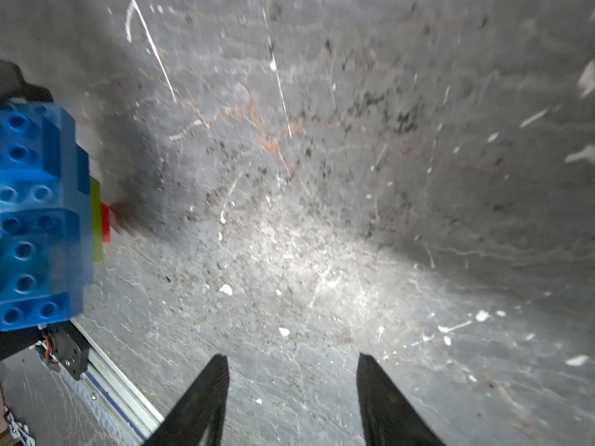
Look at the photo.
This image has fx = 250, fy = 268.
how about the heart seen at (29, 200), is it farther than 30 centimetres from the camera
no
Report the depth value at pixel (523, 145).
around 10.0 centimetres
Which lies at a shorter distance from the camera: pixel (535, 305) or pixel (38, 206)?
pixel (535, 305)
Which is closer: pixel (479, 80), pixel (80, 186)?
pixel (479, 80)
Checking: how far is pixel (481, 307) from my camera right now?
around 11.9 centimetres
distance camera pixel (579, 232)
around 9.9 centimetres
